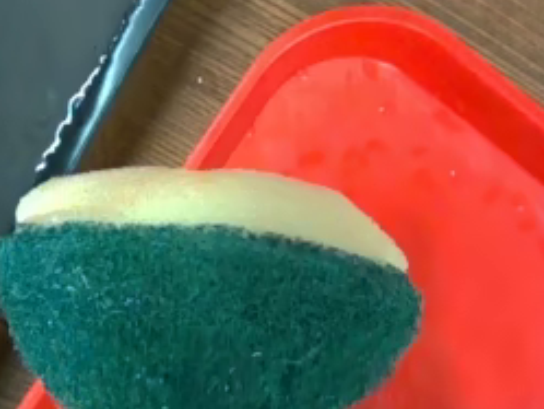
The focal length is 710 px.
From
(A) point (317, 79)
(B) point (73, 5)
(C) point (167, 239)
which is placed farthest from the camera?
(A) point (317, 79)

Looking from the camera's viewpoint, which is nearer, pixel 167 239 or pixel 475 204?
pixel 167 239

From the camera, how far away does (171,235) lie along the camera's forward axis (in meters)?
0.075

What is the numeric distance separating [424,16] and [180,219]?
0.593 ft

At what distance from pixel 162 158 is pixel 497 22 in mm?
126

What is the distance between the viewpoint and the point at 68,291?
0.075 m

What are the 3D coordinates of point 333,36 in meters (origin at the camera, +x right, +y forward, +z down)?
(0.019, 0.232, -0.053)

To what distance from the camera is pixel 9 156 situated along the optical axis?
0.217 meters

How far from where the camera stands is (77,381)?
0.078m

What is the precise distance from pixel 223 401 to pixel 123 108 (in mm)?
164

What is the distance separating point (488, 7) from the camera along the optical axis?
25.8 centimetres

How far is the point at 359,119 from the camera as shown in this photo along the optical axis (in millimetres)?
248

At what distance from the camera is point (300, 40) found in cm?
22.5

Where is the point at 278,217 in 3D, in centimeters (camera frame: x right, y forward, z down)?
(0.0, 8.1, 0.2)

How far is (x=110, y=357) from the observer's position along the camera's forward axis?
77 mm

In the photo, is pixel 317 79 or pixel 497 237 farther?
pixel 497 237

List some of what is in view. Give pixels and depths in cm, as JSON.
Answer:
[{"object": "green-and-yellow half-round sponge", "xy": [204, 329], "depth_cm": 7.7}]

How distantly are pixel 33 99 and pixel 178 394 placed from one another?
16.3cm
